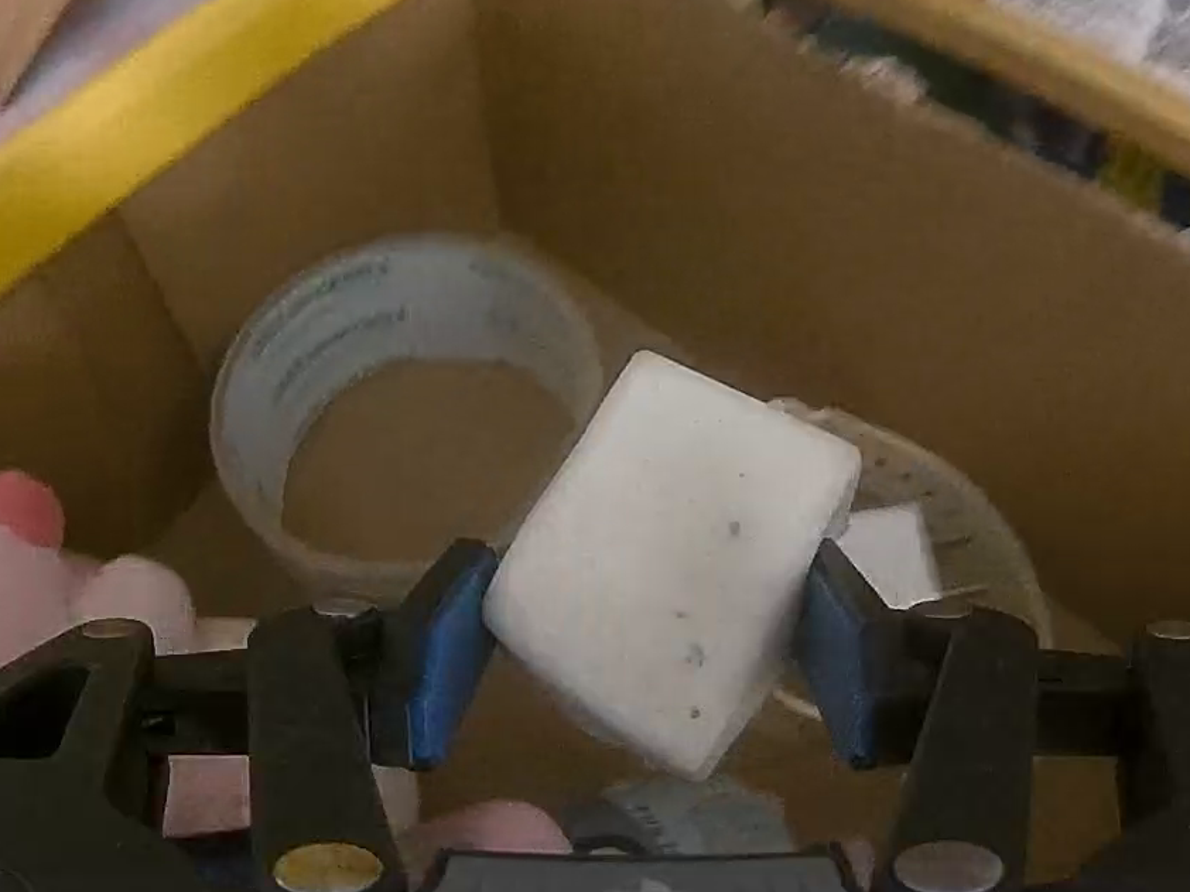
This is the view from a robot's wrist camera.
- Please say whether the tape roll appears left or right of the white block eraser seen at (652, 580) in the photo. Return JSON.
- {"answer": "left"}
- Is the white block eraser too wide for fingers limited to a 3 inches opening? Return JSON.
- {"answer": false}
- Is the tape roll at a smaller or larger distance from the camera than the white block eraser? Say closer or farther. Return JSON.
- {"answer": "farther"}
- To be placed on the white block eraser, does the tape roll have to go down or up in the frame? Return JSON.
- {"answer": "down"}
